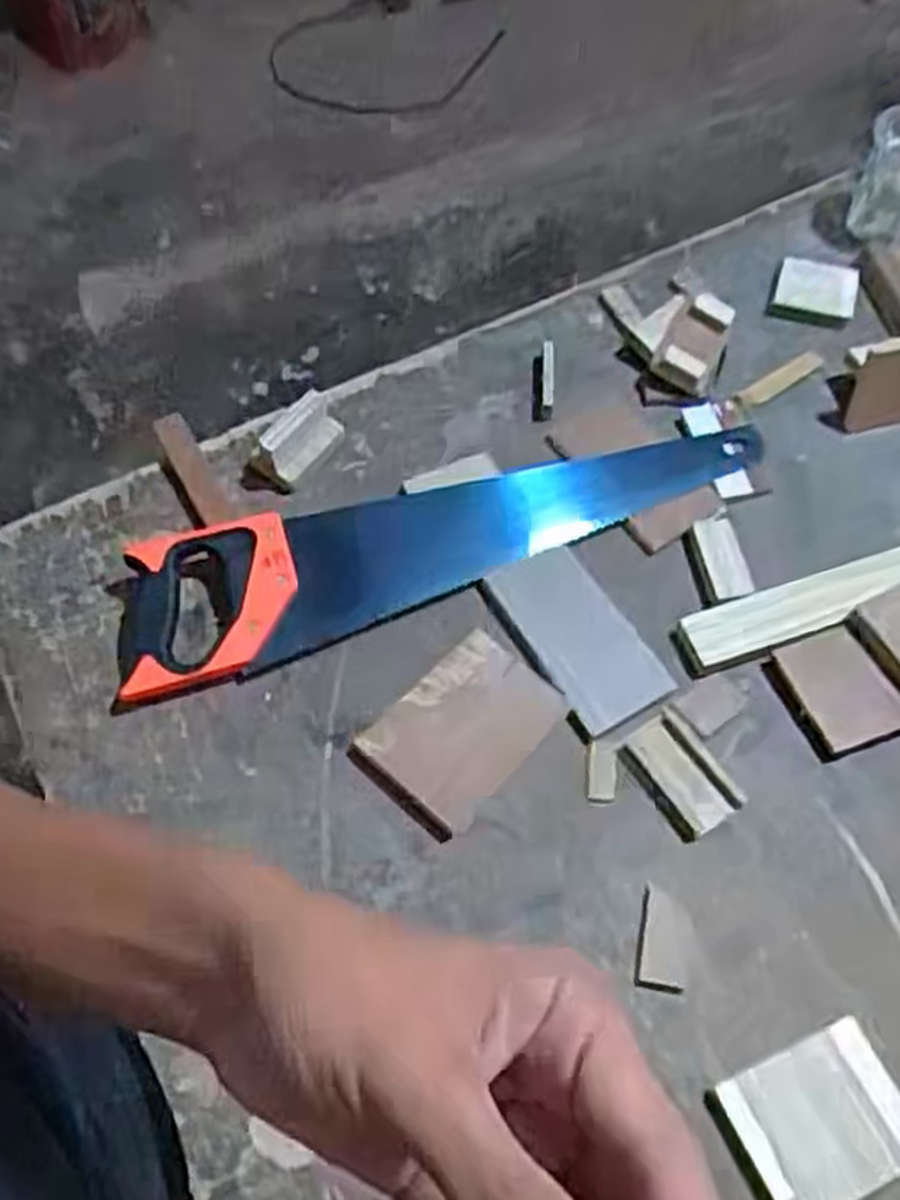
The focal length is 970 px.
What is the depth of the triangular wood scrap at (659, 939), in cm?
63.0
